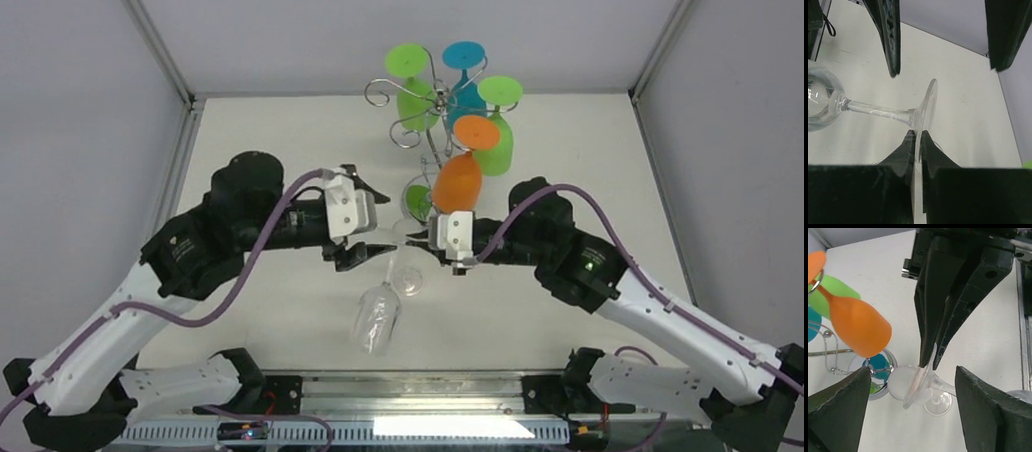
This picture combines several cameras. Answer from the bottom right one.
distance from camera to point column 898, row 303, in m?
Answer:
0.631 m
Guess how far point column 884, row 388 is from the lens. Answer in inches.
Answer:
20.8 in
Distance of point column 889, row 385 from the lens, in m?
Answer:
0.304 m
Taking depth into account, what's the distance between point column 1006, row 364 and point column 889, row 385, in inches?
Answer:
11.4 in
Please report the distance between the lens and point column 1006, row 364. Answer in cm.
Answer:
47.2 cm
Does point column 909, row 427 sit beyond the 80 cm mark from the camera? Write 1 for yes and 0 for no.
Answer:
0
